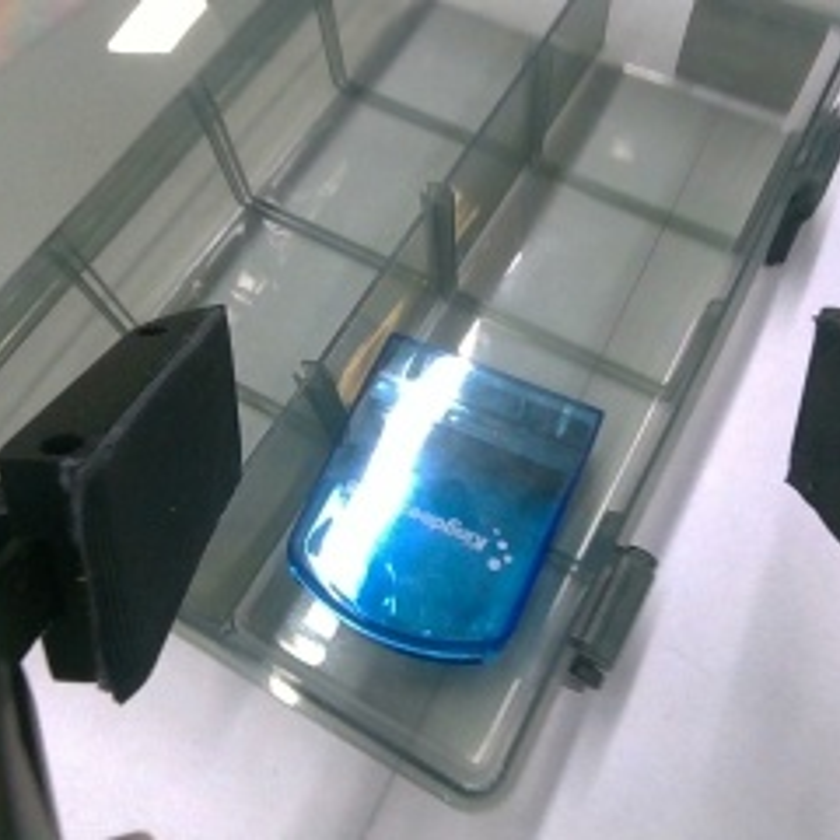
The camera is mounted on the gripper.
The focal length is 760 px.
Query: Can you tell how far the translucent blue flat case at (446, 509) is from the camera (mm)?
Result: ~158 mm
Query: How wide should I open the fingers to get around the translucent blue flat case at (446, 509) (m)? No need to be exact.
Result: ~0.05 m
